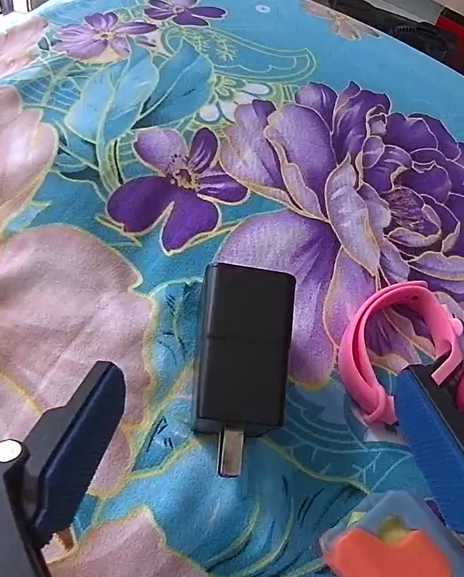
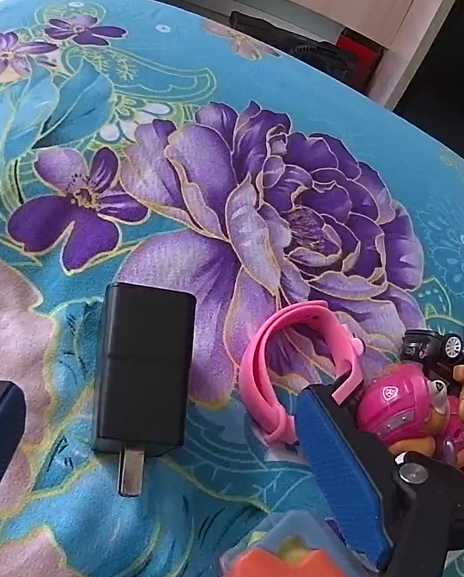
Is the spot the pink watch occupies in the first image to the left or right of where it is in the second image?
Right.

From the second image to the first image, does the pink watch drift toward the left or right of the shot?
Right.

